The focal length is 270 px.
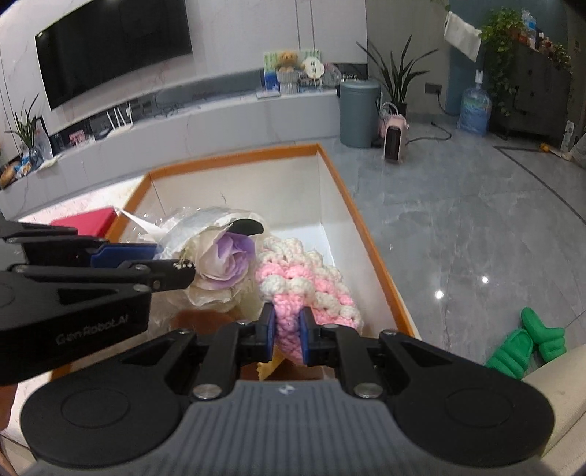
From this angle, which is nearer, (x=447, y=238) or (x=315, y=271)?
(x=315, y=271)

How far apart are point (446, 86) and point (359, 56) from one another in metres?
0.79

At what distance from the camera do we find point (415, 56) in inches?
58.77

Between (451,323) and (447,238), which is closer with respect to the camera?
(451,323)

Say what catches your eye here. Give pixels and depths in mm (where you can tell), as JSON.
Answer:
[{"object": "grey bin", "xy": [357, 114], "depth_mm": 1376}, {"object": "green toy", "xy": [524, 344]}]

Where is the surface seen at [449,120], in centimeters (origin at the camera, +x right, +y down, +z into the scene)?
(132.9, -105.2, 183.5)

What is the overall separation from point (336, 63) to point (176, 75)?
106.2cm

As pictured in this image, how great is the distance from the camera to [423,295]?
74.2 cm

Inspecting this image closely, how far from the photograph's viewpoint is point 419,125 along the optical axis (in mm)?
1808

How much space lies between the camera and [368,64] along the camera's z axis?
1.55m

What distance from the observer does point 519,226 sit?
90.8cm

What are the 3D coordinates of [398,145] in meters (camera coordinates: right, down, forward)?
(0.554, -0.515, 1.261)

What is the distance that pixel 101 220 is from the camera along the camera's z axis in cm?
21.7

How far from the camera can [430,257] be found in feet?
2.80

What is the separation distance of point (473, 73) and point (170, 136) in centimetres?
233.4

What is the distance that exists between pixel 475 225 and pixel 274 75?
145.5 cm

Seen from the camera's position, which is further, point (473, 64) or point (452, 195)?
point (473, 64)

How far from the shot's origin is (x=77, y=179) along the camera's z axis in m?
1.49
